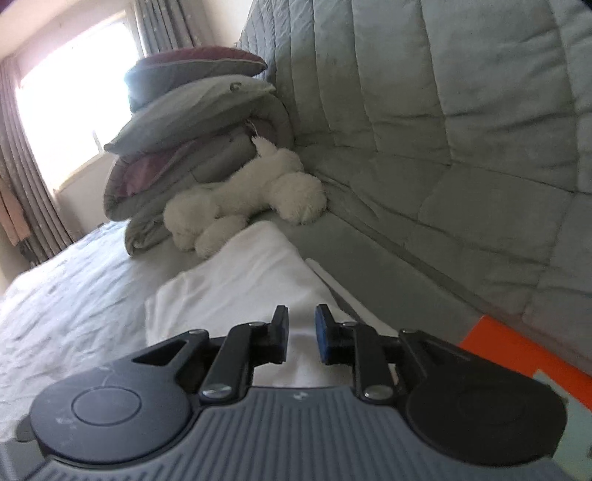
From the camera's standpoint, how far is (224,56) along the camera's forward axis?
1.859 ft

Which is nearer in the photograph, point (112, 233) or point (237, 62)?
point (237, 62)

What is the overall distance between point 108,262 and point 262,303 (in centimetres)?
69.7

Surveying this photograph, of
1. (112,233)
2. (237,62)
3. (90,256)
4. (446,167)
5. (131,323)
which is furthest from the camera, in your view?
(112,233)

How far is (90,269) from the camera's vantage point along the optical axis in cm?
66.9

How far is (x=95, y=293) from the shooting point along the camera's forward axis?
1.624 feet

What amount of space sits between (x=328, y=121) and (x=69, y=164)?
8.885 ft

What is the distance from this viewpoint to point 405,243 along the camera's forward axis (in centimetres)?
25.1

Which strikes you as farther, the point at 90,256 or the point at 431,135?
the point at 90,256

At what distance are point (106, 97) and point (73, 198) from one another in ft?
3.282

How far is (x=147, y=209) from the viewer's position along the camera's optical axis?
597mm

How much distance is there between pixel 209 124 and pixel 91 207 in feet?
7.399

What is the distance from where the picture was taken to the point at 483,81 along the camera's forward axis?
0.497 ft

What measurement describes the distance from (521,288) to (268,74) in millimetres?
773

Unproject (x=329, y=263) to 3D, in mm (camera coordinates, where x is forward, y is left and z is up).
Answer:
(301, -35, -20)

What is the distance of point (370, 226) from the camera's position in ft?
0.989

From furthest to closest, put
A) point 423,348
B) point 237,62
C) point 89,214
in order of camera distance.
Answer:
point 89,214 > point 237,62 > point 423,348

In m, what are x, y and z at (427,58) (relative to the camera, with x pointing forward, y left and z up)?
(0.197, -0.123, 0.179)

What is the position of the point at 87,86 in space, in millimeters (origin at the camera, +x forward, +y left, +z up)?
(1669, 1975, 1492)

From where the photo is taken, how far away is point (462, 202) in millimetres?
202

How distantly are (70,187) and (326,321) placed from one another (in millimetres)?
2839

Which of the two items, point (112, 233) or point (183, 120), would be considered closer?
point (183, 120)

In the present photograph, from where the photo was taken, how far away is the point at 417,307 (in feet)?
0.668
